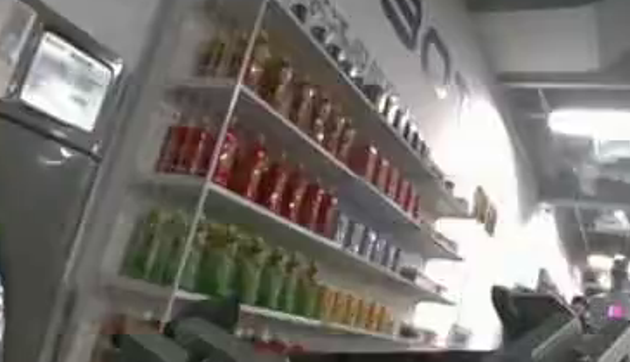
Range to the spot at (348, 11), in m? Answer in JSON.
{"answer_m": 3.056}
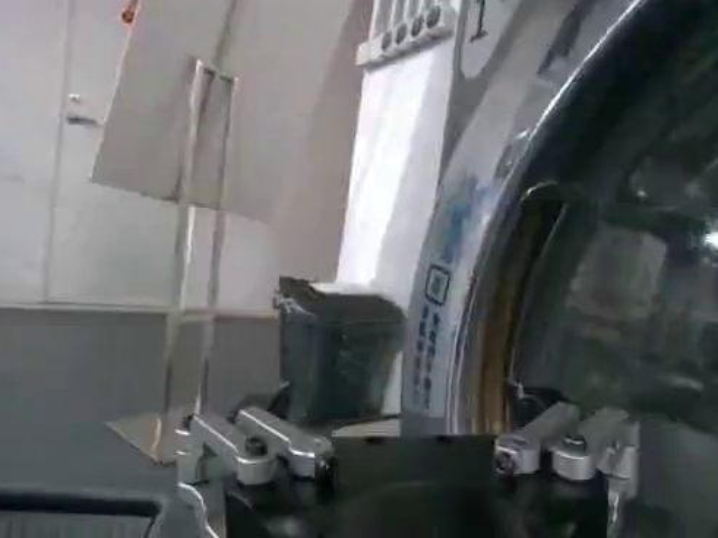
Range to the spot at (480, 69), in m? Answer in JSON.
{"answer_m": 0.368}
